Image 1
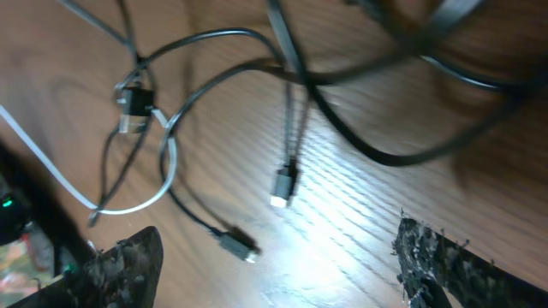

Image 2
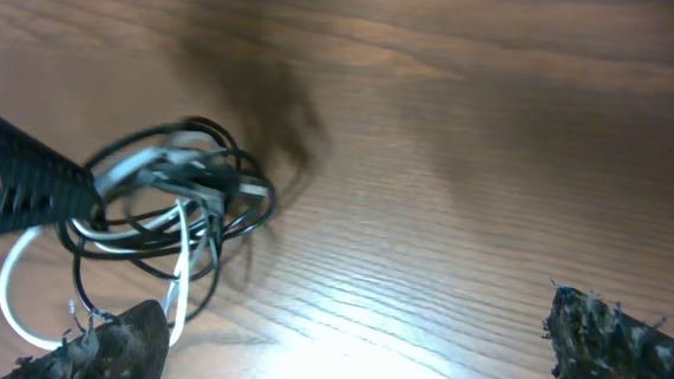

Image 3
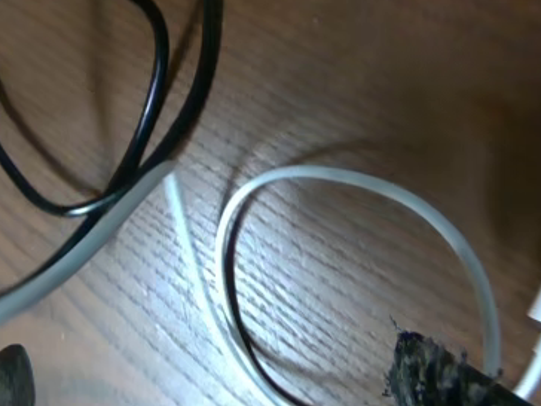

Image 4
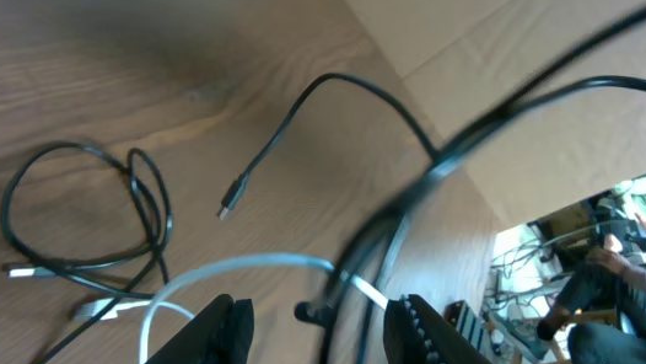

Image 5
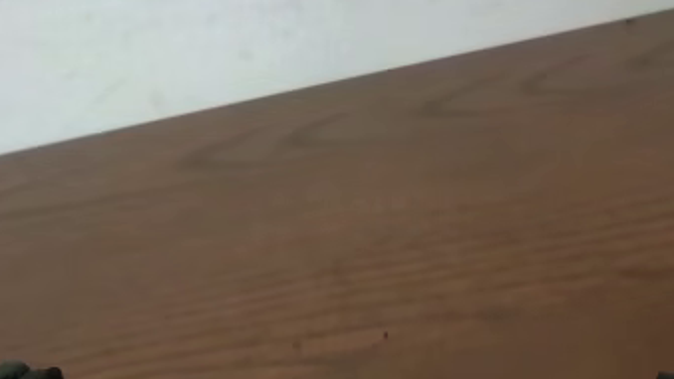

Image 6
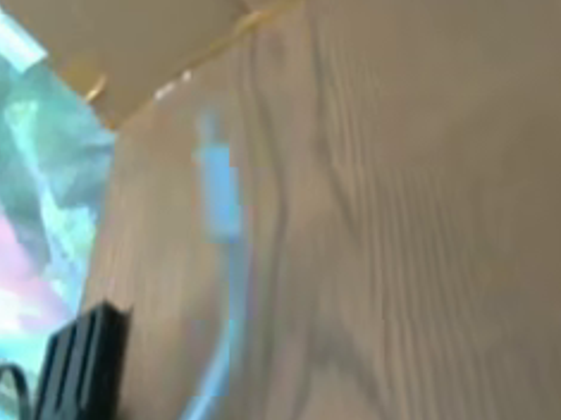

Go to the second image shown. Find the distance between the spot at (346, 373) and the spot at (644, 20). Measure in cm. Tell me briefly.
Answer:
Around 24.8 cm, point to point.
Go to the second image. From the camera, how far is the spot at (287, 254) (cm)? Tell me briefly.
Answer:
Estimated at 24.4 cm.
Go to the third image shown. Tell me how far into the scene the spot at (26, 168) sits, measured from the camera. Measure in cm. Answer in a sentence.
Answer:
Its depth is about 17.5 cm.
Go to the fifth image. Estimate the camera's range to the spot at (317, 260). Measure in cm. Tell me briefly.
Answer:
About 39.8 cm from the camera.
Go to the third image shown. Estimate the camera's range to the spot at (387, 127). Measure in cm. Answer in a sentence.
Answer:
That's 13.8 cm.
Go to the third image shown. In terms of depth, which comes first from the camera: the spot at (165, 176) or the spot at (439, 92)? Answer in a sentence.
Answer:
Pretty sure it's the spot at (439, 92).
